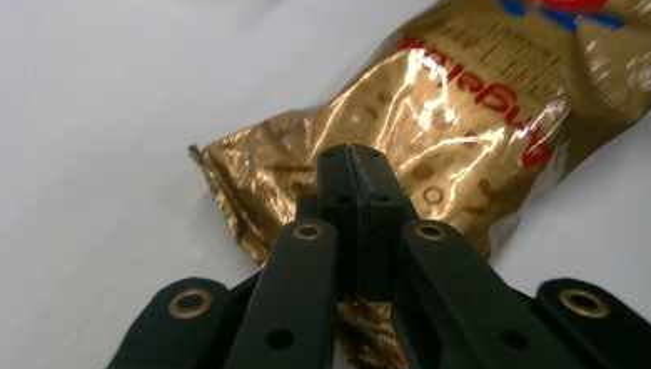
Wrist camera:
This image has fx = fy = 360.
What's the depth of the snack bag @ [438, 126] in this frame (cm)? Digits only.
11.3

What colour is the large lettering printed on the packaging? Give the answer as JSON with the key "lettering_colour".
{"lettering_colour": "red"}

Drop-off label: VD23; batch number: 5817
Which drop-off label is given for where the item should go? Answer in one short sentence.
The drop-off label is VD23.

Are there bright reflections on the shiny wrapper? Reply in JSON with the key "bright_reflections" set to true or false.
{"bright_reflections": true}

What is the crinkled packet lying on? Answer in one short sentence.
The packet is lying on a plain white surface.

